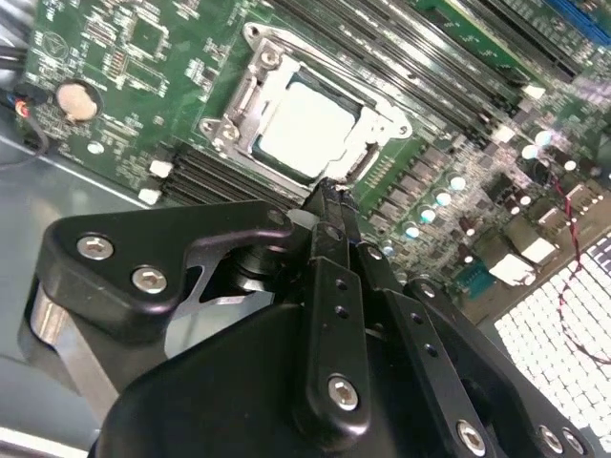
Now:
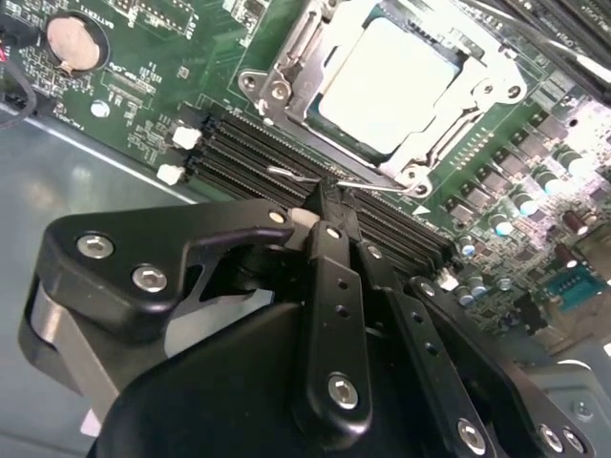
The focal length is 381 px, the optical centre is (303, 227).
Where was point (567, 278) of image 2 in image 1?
[471, 272]
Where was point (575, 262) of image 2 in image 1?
[471, 258]
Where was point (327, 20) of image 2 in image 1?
[261, 84]
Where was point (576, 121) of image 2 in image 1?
[453, 150]
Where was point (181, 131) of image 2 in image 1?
[156, 164]
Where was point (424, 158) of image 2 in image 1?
[344, 180]
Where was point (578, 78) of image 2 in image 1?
[446, 120]
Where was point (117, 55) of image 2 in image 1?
[109, 109]
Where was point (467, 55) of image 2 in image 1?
[362, 105]
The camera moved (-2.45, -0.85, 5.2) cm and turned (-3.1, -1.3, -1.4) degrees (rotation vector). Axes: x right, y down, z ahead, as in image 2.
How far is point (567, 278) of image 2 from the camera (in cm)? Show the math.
Match in image 1: (471, 272)
Lens distortion: small
Without the rotation = (471, 272) rotated by (3.1, 1.3, 1.4) degrees = (480, 256)
Parallax in x = 480 - 567 = -87 px
Pixels from centre = 480 - 303 = 177 px
Depth = (focal length · move right - pixels from centre · move ahead) / parallax = (381 · (-2.45) - 177 · 5.2) / (-87) = (-933.45 - 920.4) / (-87) = -1853.85 / (-87) = 21.3 cm
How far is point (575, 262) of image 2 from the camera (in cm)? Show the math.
Match in image 1: (471, 258)
Lens distortion: small
Without the rotation = (471, 258) rotated by (3.1, 1.3, 1.4) degrees = (480, 242)
Parallax in x = 480 - 575 = -95 px
Pixels from centre = 480 - 303 = 177 px
Depth = (focal length · move right - pixels from centre · move ahead) / parallax = (381 · (-2.45) - 177 · 5.2) / (-95) = (-933.45 - 920.4) / (-95) = -1853.85 / (-95) = 19.5 cm
